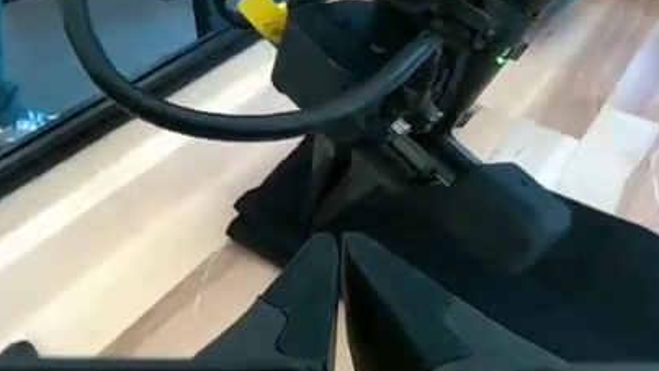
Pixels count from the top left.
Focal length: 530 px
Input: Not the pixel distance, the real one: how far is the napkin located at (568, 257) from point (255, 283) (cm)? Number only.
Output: 17.2
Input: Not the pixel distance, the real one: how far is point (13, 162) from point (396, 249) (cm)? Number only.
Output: 25.1
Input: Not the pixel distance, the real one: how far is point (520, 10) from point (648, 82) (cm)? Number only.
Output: 27.0
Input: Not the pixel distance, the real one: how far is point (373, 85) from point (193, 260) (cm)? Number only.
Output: 16.6
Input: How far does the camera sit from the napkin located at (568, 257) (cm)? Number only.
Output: 30.3
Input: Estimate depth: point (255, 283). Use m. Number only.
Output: 0.290
